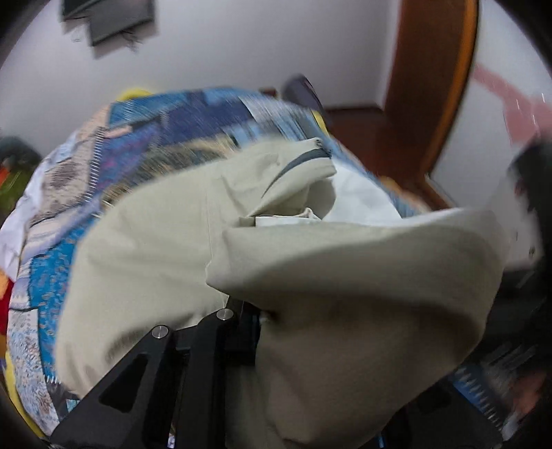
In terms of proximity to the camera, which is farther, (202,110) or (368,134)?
(368,134)

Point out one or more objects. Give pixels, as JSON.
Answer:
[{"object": "patchwork bedspread", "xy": [66, 269]}, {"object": "beige garment", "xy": [145, 261]}]

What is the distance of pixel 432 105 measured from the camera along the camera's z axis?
1129 millimetres

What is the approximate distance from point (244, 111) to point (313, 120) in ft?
0.473

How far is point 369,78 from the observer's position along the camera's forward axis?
1472 mm

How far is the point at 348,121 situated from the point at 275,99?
1.358 meters

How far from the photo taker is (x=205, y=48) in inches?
35.02

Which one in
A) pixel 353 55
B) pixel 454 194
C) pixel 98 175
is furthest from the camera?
pixel 353 55

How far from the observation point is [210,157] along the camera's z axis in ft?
0.933

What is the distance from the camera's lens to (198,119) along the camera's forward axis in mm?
384

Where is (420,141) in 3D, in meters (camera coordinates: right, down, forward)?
(1.190, -0.672, 1.363)

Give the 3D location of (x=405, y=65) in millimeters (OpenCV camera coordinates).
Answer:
(1110, -1354, 1188)

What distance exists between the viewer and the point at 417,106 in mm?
1282

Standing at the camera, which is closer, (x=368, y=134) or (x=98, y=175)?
(x=98, y=175)

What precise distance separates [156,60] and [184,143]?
109.4cm

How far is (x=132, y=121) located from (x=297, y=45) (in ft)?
4.134

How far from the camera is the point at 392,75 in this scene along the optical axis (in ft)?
4.523

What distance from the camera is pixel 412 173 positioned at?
3.767 ft
